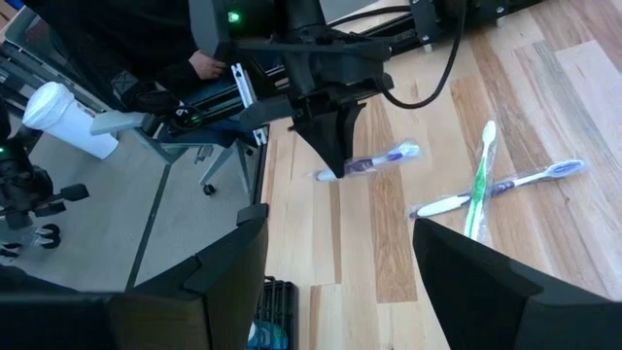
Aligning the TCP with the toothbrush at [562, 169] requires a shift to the right.
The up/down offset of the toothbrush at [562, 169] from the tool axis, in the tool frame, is 57 mm down.
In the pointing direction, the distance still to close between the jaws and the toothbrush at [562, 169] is 226 mm.
